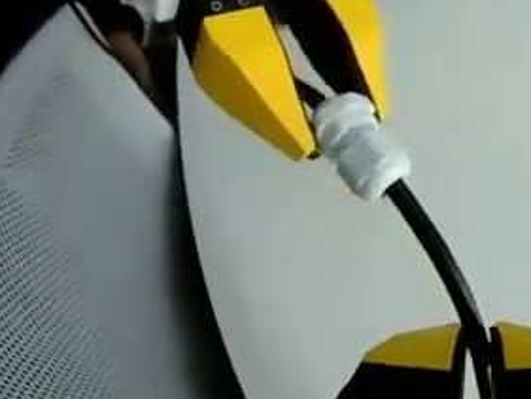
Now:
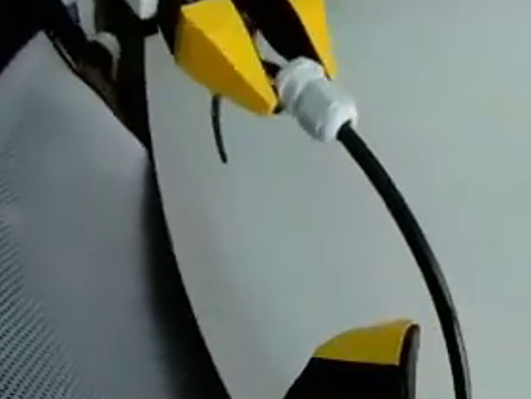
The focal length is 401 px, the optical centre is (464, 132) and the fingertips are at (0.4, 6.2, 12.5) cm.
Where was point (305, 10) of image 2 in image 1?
[356, 31]
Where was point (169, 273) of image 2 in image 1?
[190, 266]
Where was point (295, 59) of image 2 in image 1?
[342, 95]
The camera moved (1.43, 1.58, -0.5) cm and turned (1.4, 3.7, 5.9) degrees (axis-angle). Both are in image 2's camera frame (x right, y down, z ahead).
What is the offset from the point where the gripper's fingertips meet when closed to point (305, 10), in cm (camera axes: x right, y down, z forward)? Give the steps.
Same point in image 1: (356, 31)
Lens distortion: too large to triangulate
Depth by eye ≈ 14.5 cm
Right of the camera ≈ -6.3 cm
Down from the camera ≈ -4.8 cm
From the fingertips = (right, down, depth) - fingertips = (-6.3, -4.8, 14.5) - (0.4, 6.2, 12.5) = (-6.7, -11.0, 2.0) cm
Between the fingers? no
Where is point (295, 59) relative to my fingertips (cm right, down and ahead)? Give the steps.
Same point in image 1: (342, 95)
Lens distortion: too large to triangulate
Depth by eye ≈ 14.5 cm
Right of the camera ≈ -6.6 cm
Down from the camera ≈ -2.8 cm
From the fingertips = (right, down, depth) - fingertips = (-6.6, -2.8, 14.5) - (0.4, 6.2, 12.5) = (-7.0, -9.0, 2.0) cm
Between the fingers? no
